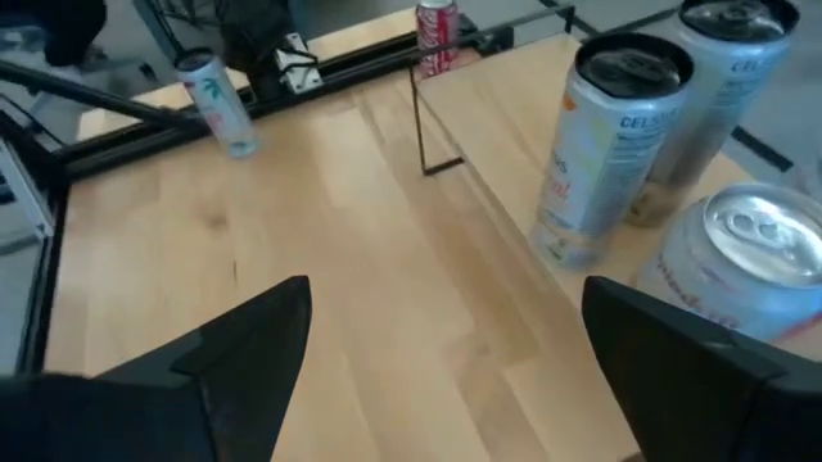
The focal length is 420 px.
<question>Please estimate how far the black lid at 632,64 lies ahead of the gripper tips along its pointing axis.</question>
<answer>Along the tool axis, the black lid at 632,64 sits beyond the tool tip by 125 millimeters.</answer>
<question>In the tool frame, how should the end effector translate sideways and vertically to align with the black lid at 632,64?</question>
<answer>The in-plane displacement from the gripper axis to the black lid at 632,64 amounts to 99 millimeters to the right and 61 millimeters up.</answer>
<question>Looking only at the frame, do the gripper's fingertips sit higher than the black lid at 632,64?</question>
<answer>No.</answer>
